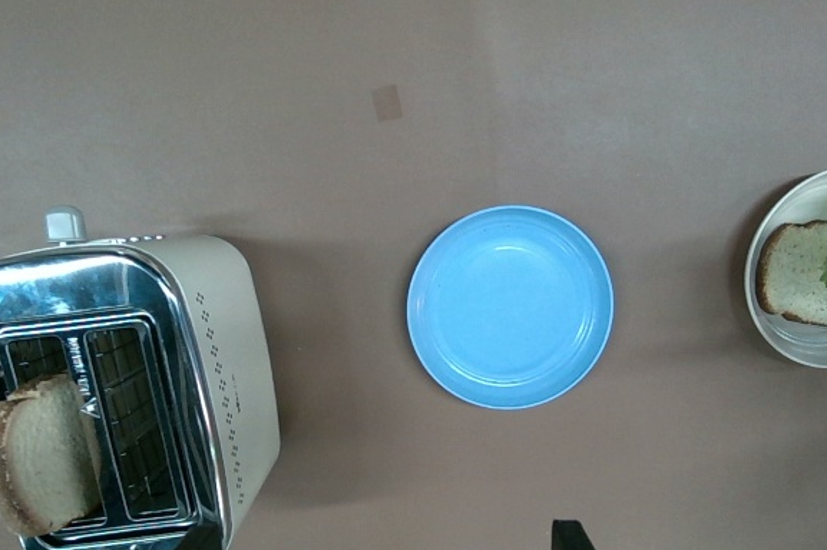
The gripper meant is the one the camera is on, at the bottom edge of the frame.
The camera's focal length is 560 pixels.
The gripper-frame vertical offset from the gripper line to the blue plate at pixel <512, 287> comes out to 2.5 inches up.
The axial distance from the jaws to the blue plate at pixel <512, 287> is 15.3 inches.
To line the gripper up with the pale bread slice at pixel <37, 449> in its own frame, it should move 9.5 inches left and 1.4 inches down.
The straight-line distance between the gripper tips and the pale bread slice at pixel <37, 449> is 12.2 inches.
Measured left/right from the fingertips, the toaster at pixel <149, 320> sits 6.8 inches left.
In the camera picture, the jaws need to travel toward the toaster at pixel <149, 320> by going up.
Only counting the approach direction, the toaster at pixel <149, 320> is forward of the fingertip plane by 8.1 inches.
